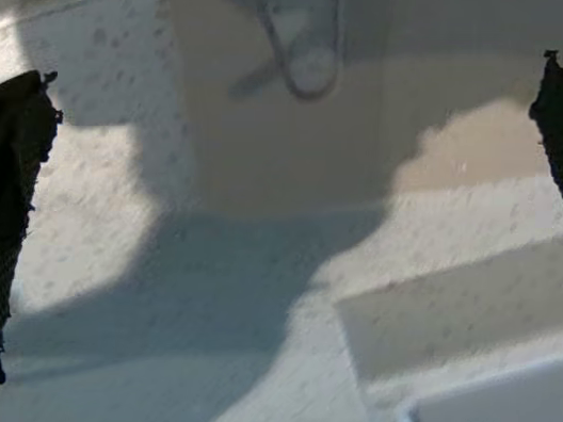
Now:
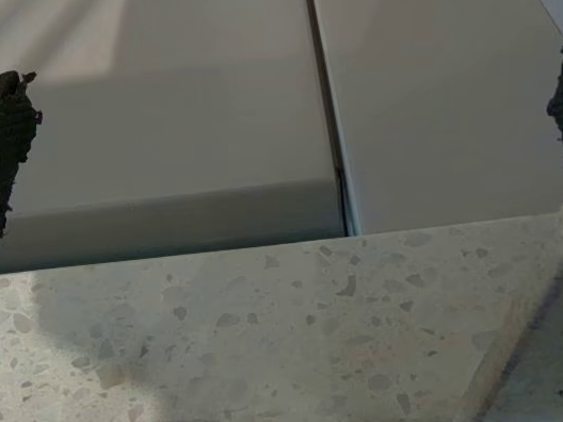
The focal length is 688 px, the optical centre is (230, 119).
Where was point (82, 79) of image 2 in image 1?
out of view
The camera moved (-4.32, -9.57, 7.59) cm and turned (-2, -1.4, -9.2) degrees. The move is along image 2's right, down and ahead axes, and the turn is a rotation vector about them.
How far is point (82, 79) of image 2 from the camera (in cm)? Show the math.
Match in image 1: out of view, so can't triangulate
Estimated depth ≈ 22.9 cm
